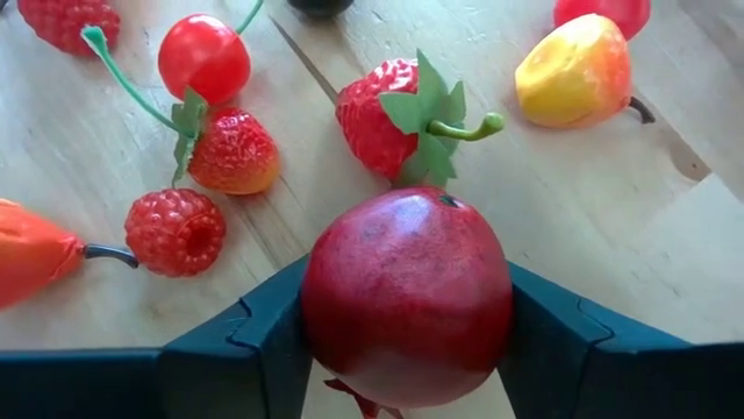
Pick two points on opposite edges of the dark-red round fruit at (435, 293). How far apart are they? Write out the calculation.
Physical size ≈ 4.4 cm
Opposite edges: (303, 320), (509, 279)
Apparent size = sqrt((509 - 303)^2 + (320 - 279)^2) = 210 px
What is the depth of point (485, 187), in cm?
11.8
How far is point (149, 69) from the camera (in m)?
0.12
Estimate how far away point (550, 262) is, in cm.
11.4
